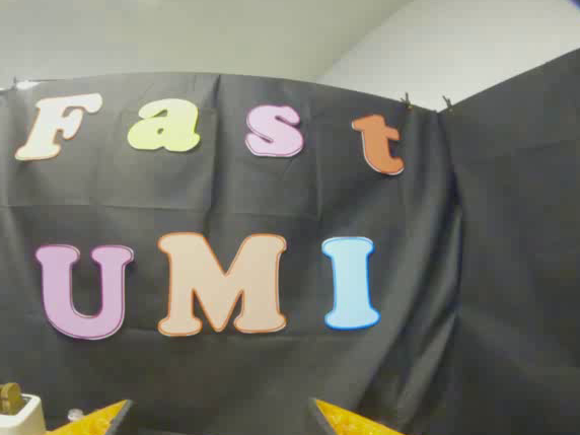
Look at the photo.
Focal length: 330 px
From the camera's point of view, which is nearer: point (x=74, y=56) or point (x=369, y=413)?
Point (x=369, y=413)
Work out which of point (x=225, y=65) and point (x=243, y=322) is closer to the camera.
Point (x=243, y=322)
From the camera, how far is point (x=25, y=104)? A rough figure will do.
89 centimetres
